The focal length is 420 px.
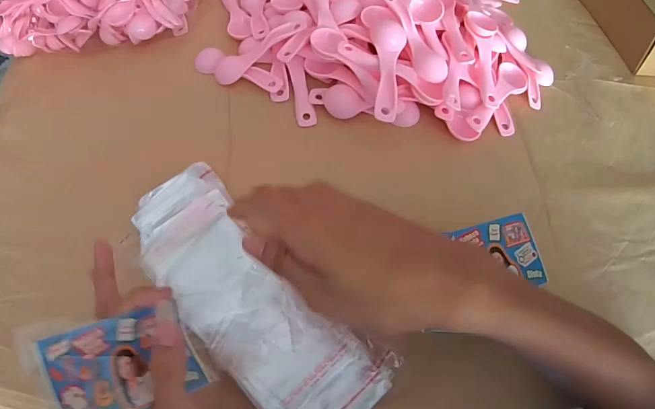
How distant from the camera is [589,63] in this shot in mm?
437

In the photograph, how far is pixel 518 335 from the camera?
0.206 meters

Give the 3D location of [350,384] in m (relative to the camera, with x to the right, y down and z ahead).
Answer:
(0.021, 0.126, 0.275)

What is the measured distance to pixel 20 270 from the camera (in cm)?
34.0

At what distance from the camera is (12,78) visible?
17.63 inches

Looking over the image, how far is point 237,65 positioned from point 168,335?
308 mm

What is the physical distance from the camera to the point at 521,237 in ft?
1.006

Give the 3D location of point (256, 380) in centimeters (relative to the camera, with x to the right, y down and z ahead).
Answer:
(-4.7, 12.8, 27.8)

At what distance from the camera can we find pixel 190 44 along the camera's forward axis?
45.7cm

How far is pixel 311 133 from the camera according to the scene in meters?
0.405

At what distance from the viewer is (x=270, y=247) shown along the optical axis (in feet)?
0.789

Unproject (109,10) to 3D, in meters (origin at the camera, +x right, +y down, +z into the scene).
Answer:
(-0.246, -0.238, 0.404)

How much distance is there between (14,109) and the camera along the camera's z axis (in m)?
0.422

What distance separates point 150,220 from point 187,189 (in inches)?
1.75
